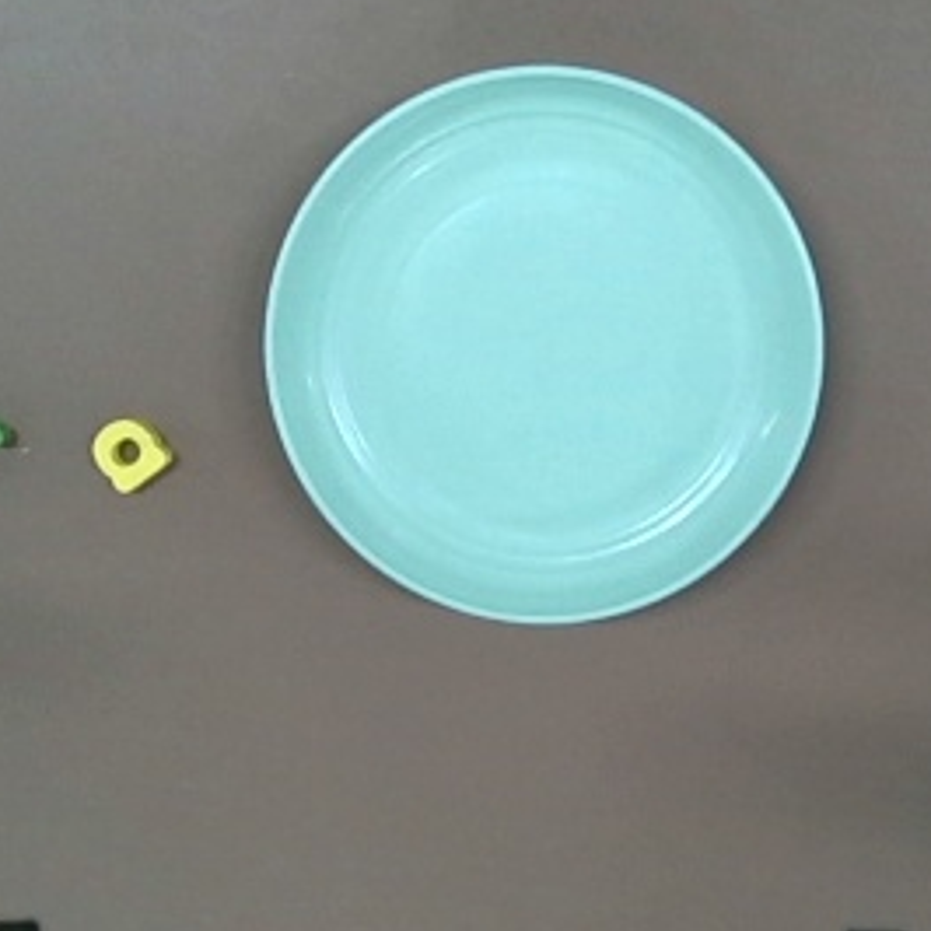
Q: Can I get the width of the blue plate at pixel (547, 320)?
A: 19.6 centimetres
